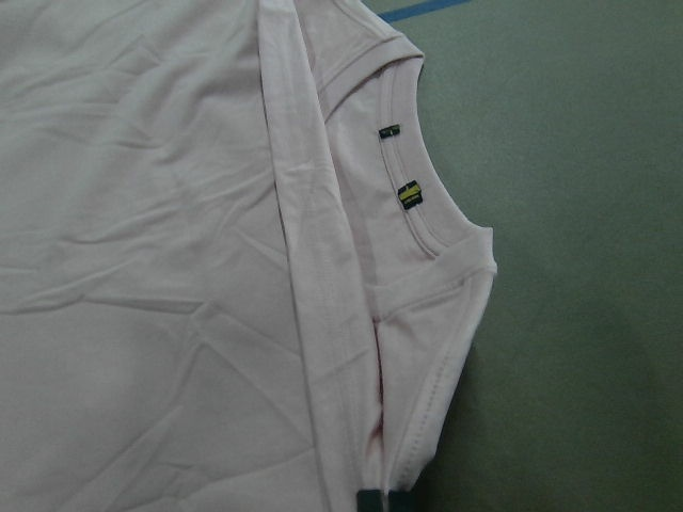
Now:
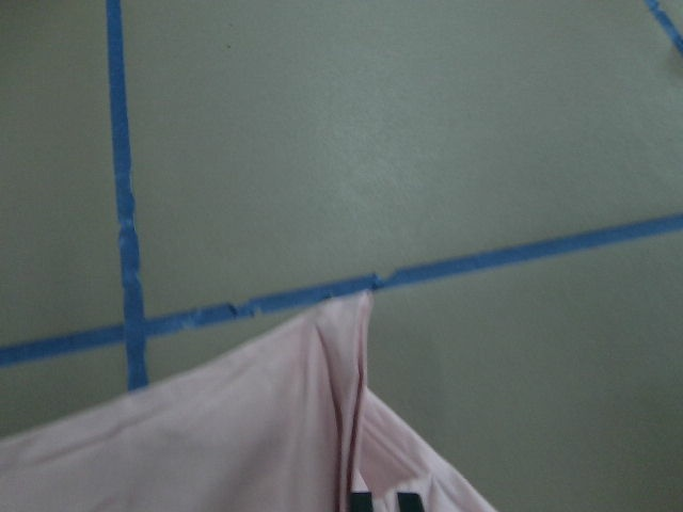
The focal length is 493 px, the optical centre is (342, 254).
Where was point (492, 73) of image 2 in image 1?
out of view
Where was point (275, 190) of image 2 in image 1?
out of view
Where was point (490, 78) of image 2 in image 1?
out of view
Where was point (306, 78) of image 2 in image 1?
out of view
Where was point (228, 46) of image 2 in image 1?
out of view
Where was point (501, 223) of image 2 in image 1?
out of view
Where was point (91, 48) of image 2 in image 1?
out of view
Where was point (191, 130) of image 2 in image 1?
out of view
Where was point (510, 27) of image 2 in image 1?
out of view
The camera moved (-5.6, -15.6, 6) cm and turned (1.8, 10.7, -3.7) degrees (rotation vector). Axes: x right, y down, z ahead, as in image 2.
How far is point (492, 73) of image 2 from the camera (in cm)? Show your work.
Same point in image 1: out of view, so can't triangulate
Estimated depth ≈ 34.2 cm
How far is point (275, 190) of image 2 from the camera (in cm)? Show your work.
Same point in image 1: out of view, so can't triangulate
Estimated depth ≈ 29.0 cm
